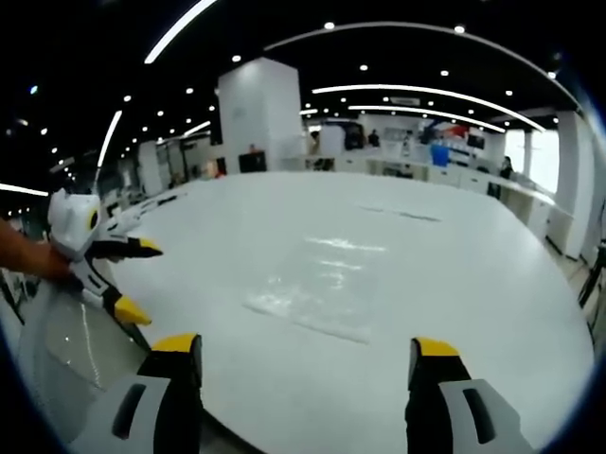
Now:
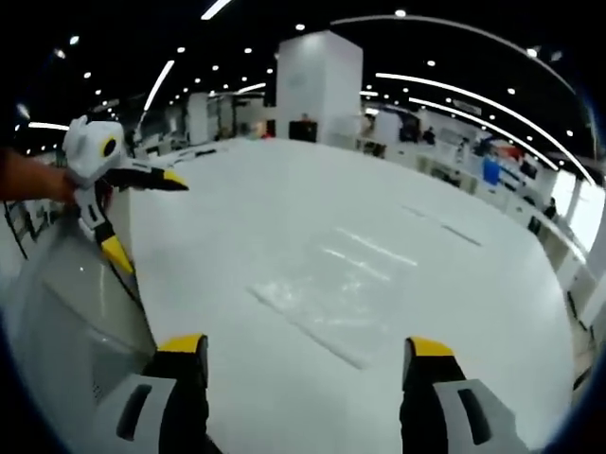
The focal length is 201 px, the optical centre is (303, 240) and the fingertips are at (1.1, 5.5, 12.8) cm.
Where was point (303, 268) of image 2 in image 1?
[285, 276]
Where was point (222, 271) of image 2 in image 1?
[214, 296]
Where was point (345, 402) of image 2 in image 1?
[351, 376]
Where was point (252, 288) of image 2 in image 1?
[245, 302]
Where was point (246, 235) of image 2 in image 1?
[227, 262]
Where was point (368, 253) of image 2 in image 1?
[340, 252]
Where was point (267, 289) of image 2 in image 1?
[259, 301]
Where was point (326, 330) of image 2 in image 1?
[321, 320]
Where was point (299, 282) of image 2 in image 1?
[285, 288]
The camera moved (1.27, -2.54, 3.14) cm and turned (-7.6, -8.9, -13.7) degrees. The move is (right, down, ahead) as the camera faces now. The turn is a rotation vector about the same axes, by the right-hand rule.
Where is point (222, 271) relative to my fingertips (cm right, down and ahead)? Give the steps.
Same point in image 1: (214, 296)
Lens distortion: too large to triangulate
Estimated depth ≈ 26.2 cm
Right of the camera ≈ -11.2 cm
Down from the camera ≈ 4.3 cm
From the fingertips = (right, down, depth) - fingertips = (-11.2, 4.3, 26.2) - (1.1, 5.5, 12.8) = (-12.3, -1.2, 13.4) cm
Between the fingers? no
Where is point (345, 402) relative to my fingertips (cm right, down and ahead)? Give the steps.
Same point in image 1: (351, 376)
Lens distortion: too large to triangulate
Estimated depth ≈ 13.4 cm
Right of the camera ≈ 3.8 cm
Down from the camera ≈ 14.5 cm
From the fingertips = (right, down, depth) - fingertips = (3.8, 14.5, 13.4) - (1.1, 5.5, 12.8) = (2.7, 9.0, 0.6) cm
Between the fingers? no
